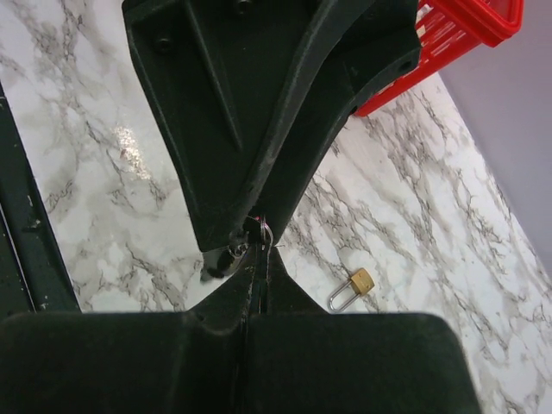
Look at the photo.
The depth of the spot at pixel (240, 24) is 11.3 centimeters.
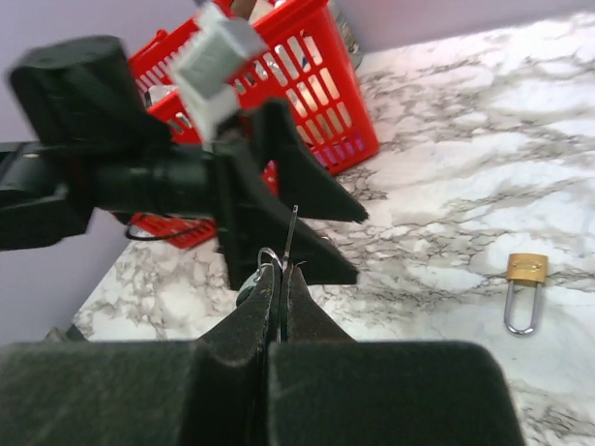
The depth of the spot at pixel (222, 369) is 4.2 centimeters.
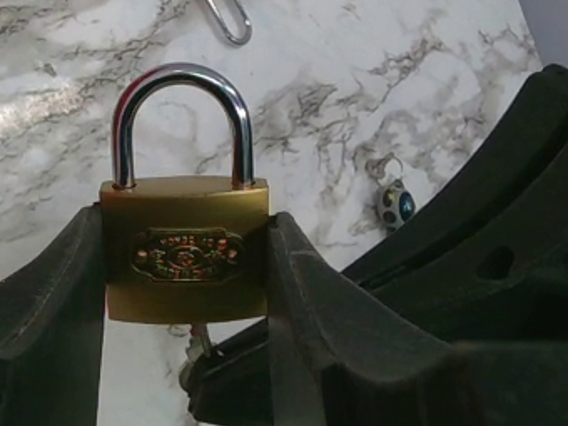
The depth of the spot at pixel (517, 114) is 17.1 centimeters.
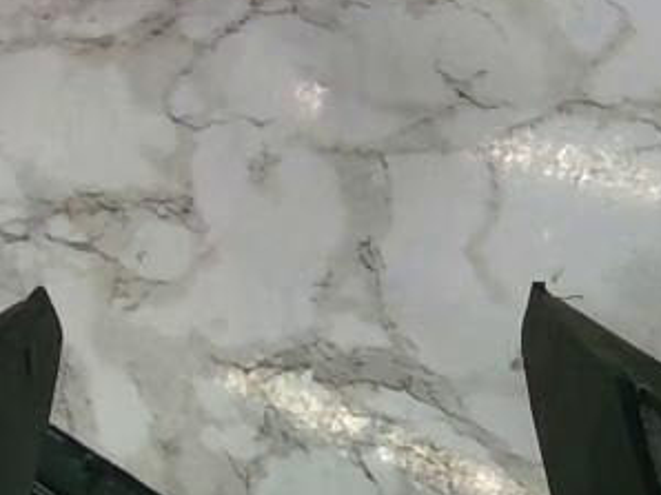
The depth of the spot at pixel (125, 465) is 37.1 centimeters.
